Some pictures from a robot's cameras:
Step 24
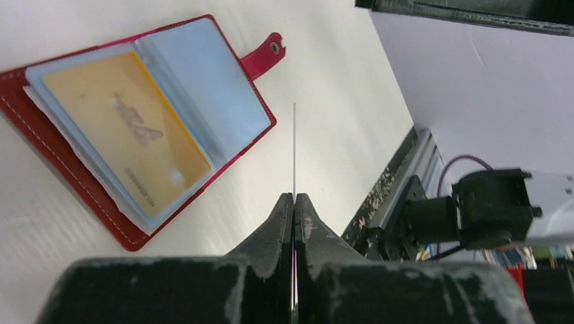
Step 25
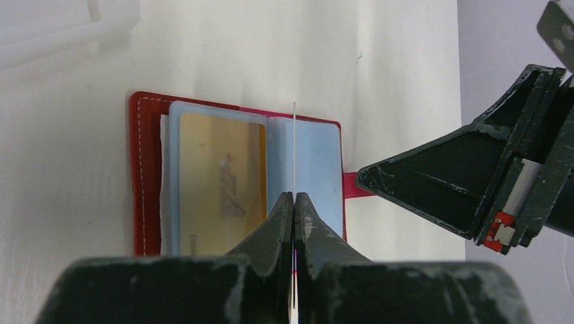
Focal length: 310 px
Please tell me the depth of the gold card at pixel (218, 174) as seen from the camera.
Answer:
~15.7 centimeters
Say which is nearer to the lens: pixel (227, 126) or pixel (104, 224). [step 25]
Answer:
pixel (104, 224)
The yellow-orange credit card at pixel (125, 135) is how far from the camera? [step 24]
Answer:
~17.3 centimeters
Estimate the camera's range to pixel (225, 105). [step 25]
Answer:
~17.4 centimeters
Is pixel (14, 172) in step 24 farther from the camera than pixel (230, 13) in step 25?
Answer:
no
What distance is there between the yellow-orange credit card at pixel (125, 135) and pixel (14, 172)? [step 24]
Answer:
~4.9 centimeters
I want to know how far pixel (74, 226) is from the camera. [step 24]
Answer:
~15.4 centimeters
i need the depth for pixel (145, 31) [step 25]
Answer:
~14.5 centimeters
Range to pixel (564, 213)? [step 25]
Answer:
~14.9 centimeters
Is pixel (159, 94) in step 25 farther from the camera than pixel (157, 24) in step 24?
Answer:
no
